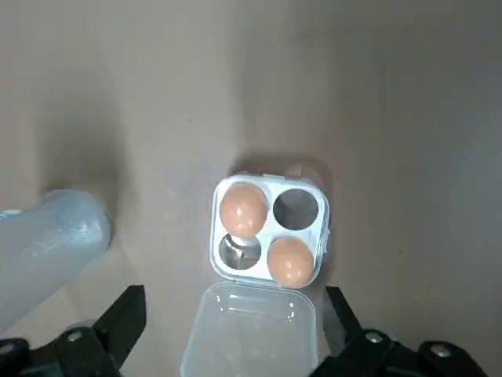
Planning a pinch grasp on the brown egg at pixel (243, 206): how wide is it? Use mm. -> 40
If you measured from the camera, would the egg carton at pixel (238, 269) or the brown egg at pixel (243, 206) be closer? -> brown egg
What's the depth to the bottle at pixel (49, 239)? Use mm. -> 252
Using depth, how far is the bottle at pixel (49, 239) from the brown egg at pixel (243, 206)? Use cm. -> 16.4
